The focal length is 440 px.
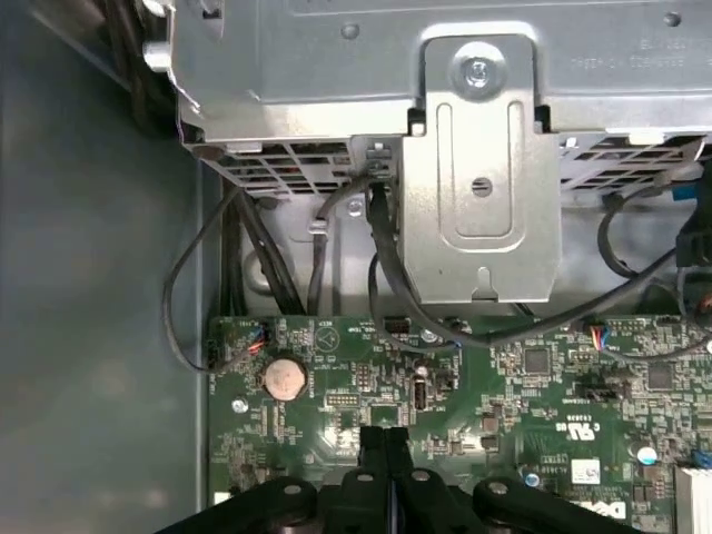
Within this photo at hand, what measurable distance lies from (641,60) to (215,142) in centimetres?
13.7

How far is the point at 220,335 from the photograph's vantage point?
0.725 feet

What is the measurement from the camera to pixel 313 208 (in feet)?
0.782

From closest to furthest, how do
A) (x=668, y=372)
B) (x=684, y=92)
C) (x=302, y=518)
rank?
(x=302, y=518) → (x=684, y=92) → (x=668, y=372)

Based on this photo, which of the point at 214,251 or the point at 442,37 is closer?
the point at 442,37

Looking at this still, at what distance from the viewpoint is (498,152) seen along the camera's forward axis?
136 mm

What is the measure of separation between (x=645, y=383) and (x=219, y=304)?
8.49 inches

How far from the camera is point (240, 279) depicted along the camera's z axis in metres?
0.239

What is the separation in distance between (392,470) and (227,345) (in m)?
0.129

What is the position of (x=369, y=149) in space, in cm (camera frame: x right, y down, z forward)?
(0.6, -4.2, 15.2)

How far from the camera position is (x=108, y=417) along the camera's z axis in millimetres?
142

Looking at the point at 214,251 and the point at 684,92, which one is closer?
the point at 684,92

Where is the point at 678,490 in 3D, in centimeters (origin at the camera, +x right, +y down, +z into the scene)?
(15.2, 10.2, 20.5)

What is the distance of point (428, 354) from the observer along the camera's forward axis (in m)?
0.216

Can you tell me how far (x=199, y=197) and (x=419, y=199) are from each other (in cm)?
12.6

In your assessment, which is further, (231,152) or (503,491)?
(231,152)

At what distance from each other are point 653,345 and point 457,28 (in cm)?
17.4

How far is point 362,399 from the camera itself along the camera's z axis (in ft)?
0.713

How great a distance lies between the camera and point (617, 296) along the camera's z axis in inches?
7.80

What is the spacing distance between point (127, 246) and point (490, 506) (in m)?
0.139

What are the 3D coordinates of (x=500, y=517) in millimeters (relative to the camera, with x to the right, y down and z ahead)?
(33, 55, 98)

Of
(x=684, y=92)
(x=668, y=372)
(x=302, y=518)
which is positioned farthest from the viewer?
(x=668, y=372)

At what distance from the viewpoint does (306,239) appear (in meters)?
0.239
